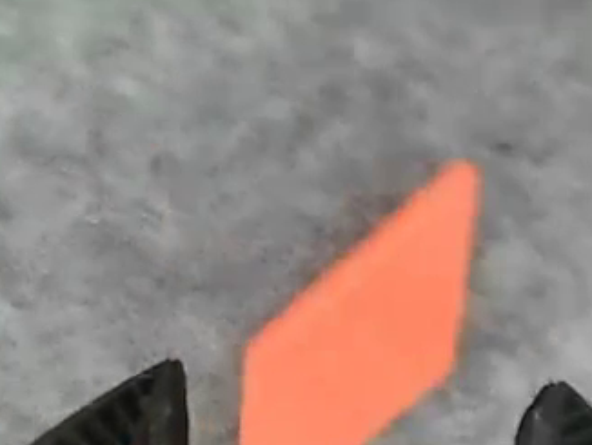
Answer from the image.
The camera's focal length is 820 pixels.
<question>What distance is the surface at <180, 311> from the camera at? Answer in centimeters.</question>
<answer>14.1</answer>
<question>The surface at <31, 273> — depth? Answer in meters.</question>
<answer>0.136</answer>
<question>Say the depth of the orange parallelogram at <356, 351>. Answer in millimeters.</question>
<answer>139</answer>
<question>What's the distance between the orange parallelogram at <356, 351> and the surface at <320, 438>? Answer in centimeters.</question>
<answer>1.7</answer>
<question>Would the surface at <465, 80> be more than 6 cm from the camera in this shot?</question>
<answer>yes</answer>
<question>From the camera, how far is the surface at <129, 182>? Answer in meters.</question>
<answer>0.134</answer>
